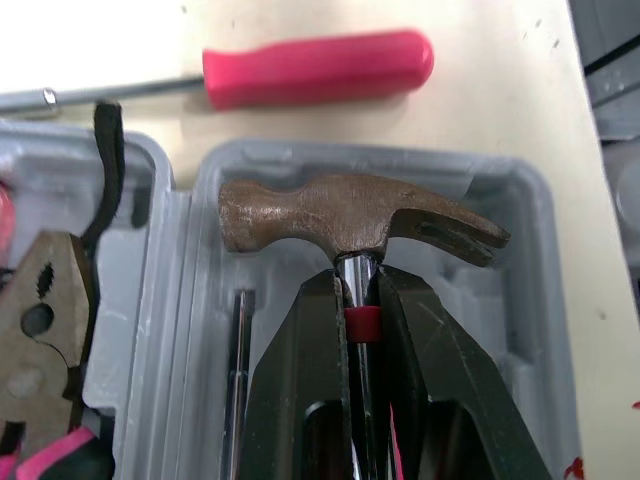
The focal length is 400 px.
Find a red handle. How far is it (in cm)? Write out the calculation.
Pixel: (332, 69)
Edges: (205, 82), (433, 58)
Size in pixels = √((433 − 205)² + (82 − 58)²) = 229 px
Physical size ≈ 8.7 cm
Depth = focal length × physical size / size in pixels = 400 × 8.7 / 229 = 15.2 cm
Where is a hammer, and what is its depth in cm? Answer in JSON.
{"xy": [347, 214], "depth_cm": 10.2}
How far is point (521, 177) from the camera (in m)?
0.14
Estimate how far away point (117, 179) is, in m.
0.13
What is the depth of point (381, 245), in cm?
9.8
